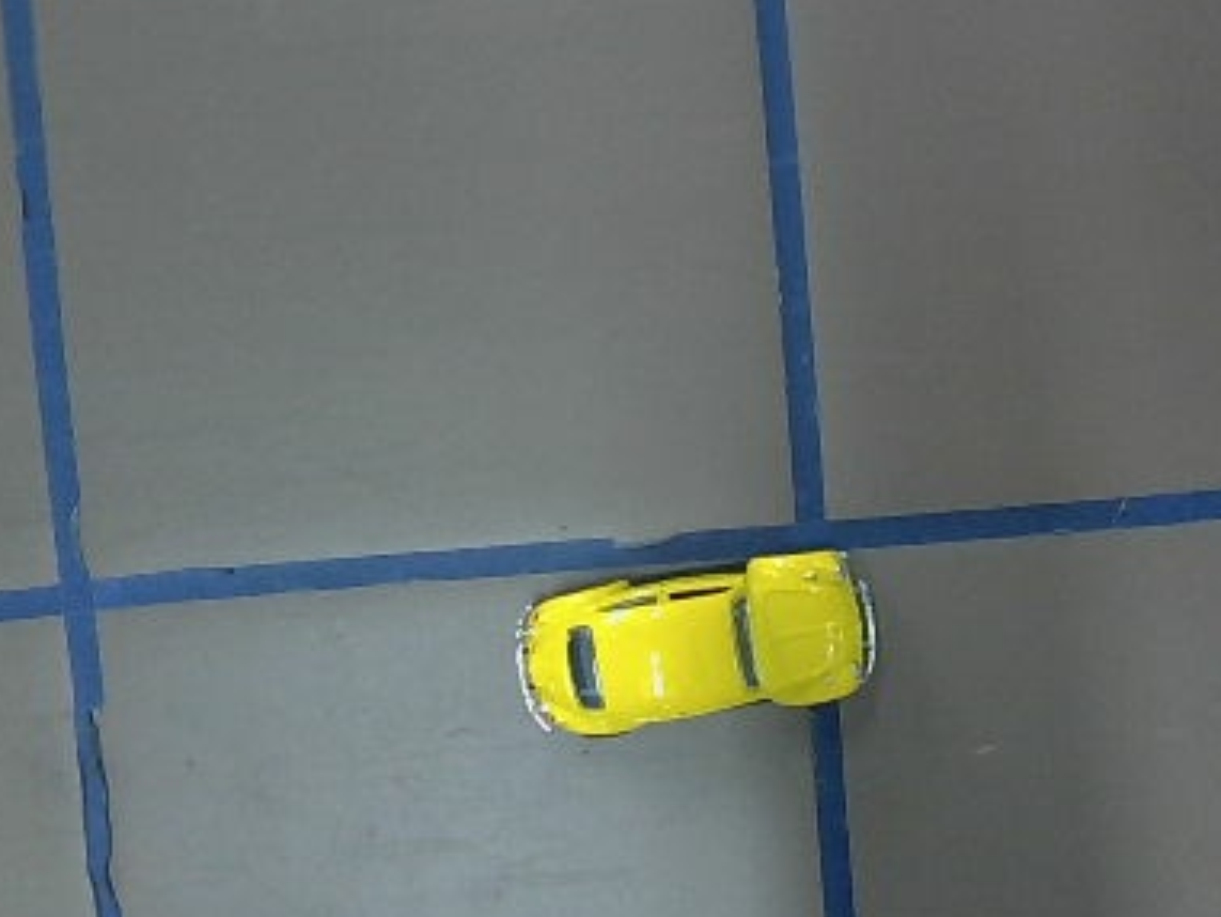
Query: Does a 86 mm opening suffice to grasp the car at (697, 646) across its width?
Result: Yes.
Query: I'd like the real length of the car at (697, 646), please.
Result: 112 mm.
